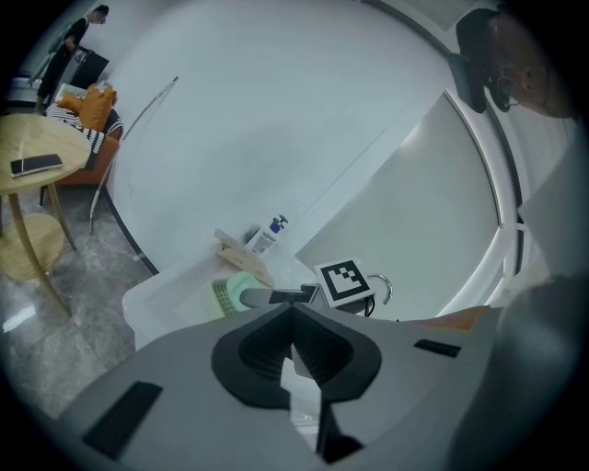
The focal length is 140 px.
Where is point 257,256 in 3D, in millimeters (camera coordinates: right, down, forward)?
(-116, 67, 437)

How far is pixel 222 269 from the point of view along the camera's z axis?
0.946 ft

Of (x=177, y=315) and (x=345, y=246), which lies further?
(x=345, y=246)

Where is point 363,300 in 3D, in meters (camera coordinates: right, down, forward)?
(0.088, 0.082, 0.155)

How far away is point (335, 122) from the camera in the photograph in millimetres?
458

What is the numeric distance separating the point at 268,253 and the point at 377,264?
65.3cm

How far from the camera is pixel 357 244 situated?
2.441 ft

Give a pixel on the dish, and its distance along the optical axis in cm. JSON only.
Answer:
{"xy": [225, 297], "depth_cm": 22.9}

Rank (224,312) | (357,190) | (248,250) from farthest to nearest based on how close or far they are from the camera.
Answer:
1. (357,190)
2. (248,250)
3. (224,312)

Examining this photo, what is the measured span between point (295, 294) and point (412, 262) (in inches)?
37.72

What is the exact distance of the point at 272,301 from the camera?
0.170 metres

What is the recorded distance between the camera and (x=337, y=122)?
0.458 m

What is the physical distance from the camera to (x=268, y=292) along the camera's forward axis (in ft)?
0.591

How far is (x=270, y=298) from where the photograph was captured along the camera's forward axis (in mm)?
173

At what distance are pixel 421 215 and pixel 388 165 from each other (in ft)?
1.214

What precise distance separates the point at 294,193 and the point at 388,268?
729mm

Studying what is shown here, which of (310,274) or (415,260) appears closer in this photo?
(310,274)

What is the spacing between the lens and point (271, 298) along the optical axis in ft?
0.566
